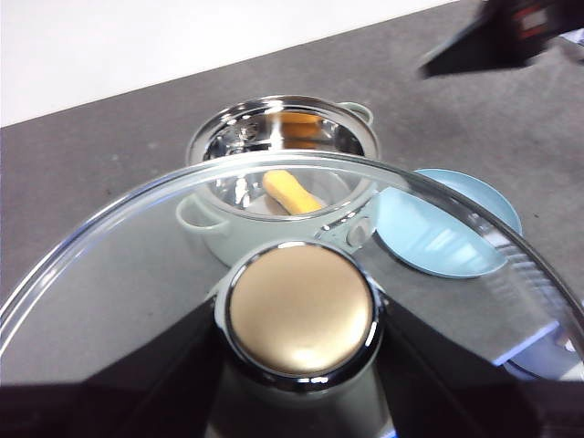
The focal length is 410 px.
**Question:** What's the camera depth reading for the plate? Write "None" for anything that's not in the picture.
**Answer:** 56.6 cm

